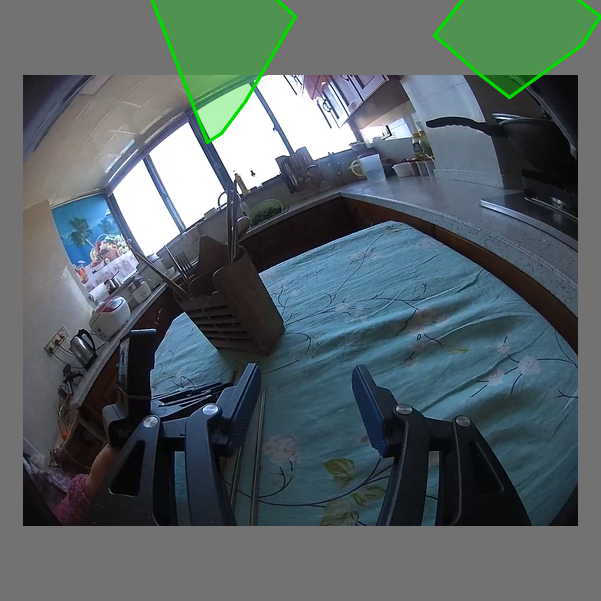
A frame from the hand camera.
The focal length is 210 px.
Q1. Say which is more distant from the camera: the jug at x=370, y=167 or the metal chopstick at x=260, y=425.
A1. That's the jug.

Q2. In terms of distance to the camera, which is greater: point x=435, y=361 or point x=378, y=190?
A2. Point x=378, y=190 is the more distant one.

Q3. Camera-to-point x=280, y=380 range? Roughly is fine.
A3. Roughly 237 mm from the viewpoint.

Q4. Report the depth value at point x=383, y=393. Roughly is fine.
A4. Roughly 84 mm.

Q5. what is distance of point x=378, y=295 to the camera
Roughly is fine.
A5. 279 mm from the camera.

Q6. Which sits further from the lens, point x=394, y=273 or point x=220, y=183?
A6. Point x=220, y=183 is further.

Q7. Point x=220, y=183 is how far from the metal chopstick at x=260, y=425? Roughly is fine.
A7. The distance is about 2218 mm.

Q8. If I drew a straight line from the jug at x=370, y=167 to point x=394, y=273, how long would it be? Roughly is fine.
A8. About 903 mm apart.

